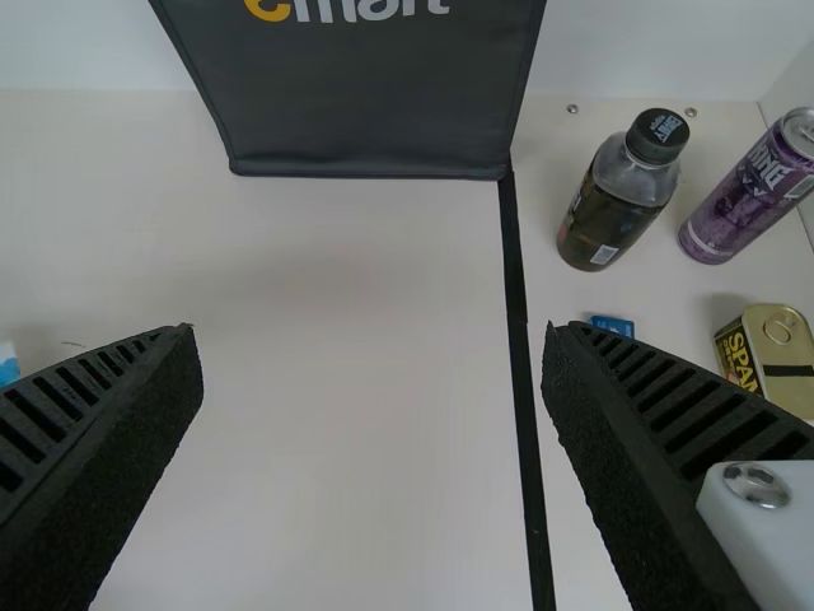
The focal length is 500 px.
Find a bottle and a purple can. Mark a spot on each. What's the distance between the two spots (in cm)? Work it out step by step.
Bottle: at (617, 191), depth ≈ 39.0 cm
Purple can: at (758, 183), depth ≈ 40.5 cm
Difference in the image plane ≈ 12.3 cm
Depth difference = 40.5 − 39.0 = 1.5 cm
Total distance = √(difference in the image plane² + depth difference²) = √(12.3² + 1.5²) = 12.4 cm
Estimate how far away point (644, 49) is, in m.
0.546
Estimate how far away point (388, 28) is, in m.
0.388
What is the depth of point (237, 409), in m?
0.435
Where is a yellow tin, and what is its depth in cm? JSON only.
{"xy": [768, 357], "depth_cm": 41.7}
